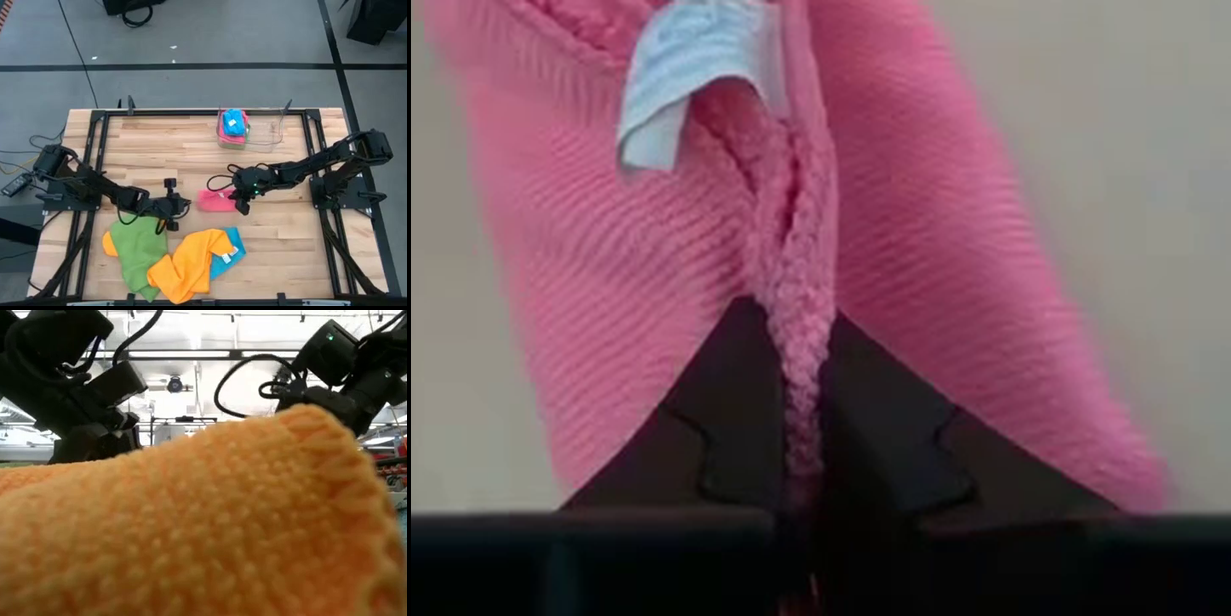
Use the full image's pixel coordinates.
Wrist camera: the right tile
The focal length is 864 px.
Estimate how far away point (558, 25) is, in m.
0.128
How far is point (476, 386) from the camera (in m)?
0.164
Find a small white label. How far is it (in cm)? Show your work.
Position in the image: (688, 72)
Opposite edges: (625, 86), (783, 74)
Apparent size = sqrt((783 - 625)^2 + (86 - 74)^2) = 158 px
Real size: about 2.0 cm
Depth = focal length * real size / apparent size = 864 * 2.0 / 158 = 10.9 cm
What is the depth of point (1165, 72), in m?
0.136
